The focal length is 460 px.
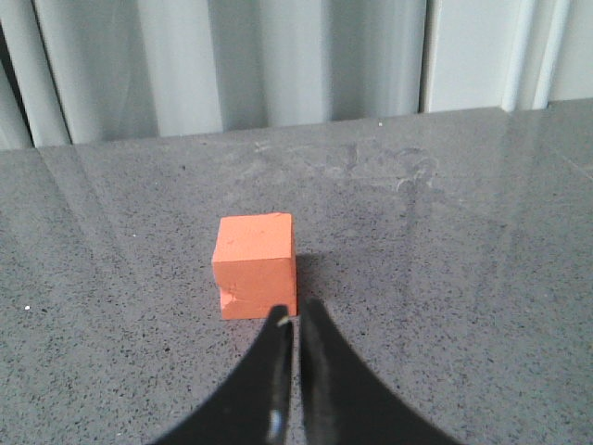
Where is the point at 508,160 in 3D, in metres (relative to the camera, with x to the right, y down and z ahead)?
(0.259, -0.061, 0.555)

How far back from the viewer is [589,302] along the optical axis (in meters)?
0.359

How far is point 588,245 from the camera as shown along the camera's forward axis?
0.416m

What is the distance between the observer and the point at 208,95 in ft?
2.193

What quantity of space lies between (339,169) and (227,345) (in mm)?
291

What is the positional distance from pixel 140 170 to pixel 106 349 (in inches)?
12.01

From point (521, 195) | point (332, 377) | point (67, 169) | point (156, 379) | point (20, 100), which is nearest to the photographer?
point (332, 377)

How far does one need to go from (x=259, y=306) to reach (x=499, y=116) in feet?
1.619

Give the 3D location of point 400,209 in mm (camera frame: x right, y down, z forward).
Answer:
(114, -3, 486)

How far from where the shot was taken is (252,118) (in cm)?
69.3

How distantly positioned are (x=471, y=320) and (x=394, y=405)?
31.2 cm

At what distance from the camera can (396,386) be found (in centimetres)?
30.9

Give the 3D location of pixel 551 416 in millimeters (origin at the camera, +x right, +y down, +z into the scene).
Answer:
(159, 126, 284)

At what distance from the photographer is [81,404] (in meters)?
0.314

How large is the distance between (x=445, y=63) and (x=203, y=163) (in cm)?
37.0

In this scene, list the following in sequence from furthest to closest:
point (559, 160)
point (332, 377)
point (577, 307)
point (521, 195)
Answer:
point (559, 160) → point (521, 195) → point (577, 307) → point (332, 377)

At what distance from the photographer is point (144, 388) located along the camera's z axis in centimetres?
32.1

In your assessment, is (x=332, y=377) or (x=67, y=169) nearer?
(x=332, y=377)

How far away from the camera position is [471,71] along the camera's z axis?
66.3cm

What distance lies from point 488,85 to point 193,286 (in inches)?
20.77

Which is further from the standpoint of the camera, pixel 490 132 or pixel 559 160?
pixel 490 132

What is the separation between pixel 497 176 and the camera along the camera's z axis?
1.726 ft

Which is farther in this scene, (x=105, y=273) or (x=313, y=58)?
(x=313, y=58)
